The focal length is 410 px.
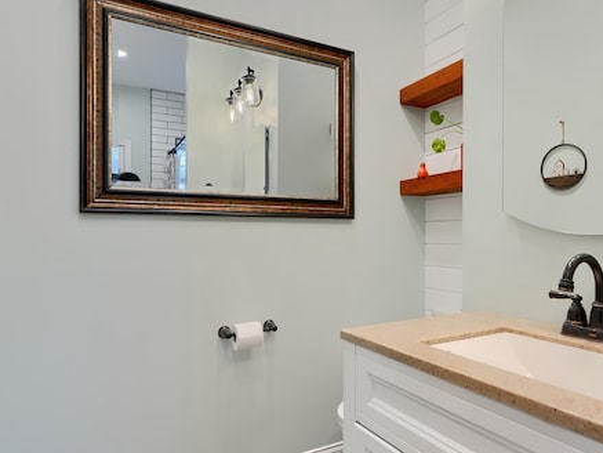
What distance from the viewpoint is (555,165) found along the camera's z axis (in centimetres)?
119

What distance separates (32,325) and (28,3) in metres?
1.11

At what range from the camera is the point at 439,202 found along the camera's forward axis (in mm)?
2142

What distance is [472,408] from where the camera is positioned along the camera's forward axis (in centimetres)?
75

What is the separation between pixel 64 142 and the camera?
5.18 feet

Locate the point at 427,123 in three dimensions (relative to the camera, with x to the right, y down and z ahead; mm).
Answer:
(716, -582, 2229)

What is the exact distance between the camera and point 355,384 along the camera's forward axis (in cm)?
113

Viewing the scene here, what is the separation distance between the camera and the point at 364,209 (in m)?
2.09

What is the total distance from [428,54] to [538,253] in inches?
56.1

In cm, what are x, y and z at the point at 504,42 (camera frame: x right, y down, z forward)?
(72, -65, 136)

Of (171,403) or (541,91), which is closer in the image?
(541,91)

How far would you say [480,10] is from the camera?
145 centimetres

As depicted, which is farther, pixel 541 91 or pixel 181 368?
pixel 181 368

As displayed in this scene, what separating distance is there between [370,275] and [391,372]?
1.13 m

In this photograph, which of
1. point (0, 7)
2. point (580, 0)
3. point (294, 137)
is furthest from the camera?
point (294, 137)

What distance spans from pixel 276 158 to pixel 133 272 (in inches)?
30.2

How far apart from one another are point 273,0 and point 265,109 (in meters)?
0.50

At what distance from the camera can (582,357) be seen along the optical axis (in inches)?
37.7

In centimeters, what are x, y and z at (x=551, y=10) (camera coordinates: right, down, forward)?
(79, -68, 120)

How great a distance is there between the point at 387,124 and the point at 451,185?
0.54 metres

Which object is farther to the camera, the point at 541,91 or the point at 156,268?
the point at 156,268

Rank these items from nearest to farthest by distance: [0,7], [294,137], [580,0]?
[580,0] → [0,7] → [294,137]

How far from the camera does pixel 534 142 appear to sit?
4.12ft
